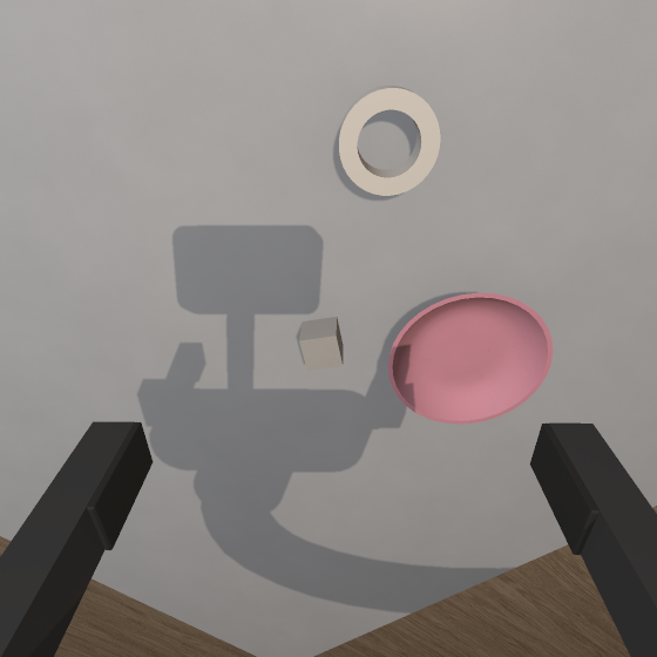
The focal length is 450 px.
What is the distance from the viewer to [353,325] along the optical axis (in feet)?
0.998

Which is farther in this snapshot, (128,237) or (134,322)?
(134,322)

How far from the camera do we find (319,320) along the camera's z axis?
300mm

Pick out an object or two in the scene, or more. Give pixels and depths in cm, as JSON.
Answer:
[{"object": "bowl", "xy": [471, 358], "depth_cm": 31.0}, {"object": "block", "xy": [322, 344], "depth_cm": 28.4}]

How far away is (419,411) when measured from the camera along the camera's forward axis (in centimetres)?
31.5

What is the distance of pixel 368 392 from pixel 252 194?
0.535 feet

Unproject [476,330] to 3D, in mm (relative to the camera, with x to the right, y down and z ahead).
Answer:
(98, 1, 298)

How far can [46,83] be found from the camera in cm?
23.4

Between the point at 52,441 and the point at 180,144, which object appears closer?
the point at 180,144

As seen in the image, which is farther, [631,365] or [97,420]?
[97,420]

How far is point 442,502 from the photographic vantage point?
39.6 cm

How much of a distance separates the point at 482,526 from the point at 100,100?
1.427 feet

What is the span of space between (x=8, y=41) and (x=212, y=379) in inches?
8.82

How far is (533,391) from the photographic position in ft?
0.991

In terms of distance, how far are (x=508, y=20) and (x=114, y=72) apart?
196mm

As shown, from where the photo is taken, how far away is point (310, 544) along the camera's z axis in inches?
17.18

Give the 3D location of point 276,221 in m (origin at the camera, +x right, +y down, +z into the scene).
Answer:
(-0.031, -0.064, 0.268)

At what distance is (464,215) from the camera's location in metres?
0.262
